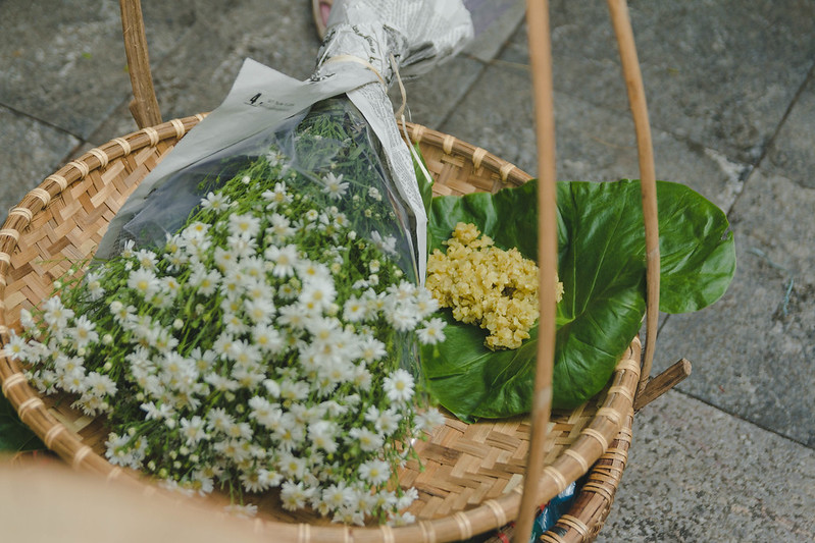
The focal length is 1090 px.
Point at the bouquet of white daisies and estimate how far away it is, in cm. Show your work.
Pixel: (258, 332)
Opposite edges: (108, 439), (405, 234)
Apparent size = √((405 − 108)² + (439 − 234)²) = 361 px
Real size ≈ 25.5 cm
Depth = focal length × real size / apparent size = 1090 × 25.5 / 361 = 77.0 cm
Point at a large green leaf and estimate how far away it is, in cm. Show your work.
Pixel: (584, 281)
Opposite edges: (428, 379), (713, 205)
Apparent size = √((713 − 428)² + (379 − 205)²) = 334 px
Real size ≈ 27.6 cm
Depth = focal length × real size / apparent size = 1090 × 27.6 / 334 = 90.1 cm
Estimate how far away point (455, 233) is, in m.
0.968
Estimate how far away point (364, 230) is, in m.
0.838
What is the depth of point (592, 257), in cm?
93.1
